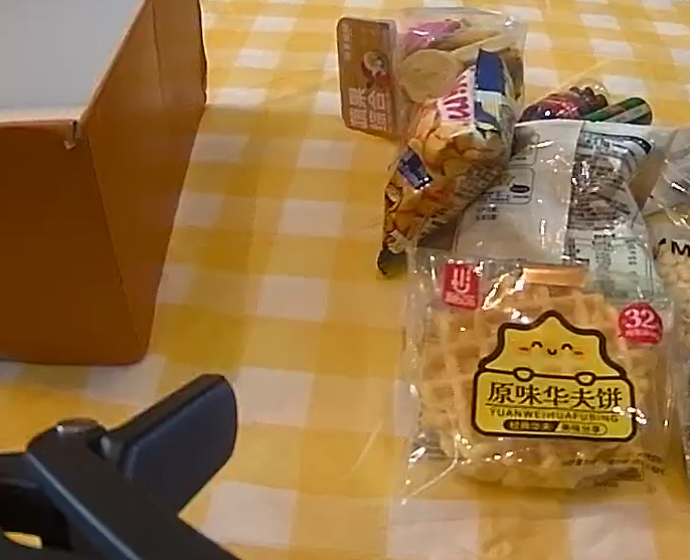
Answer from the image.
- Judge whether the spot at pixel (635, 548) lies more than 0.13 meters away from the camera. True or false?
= True
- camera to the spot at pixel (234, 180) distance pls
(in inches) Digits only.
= 15.8
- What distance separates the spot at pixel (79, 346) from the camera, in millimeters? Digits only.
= 304
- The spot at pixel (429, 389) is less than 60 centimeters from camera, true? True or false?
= True
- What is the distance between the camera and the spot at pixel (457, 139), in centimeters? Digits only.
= 30.4
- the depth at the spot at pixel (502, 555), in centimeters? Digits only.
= 24.5
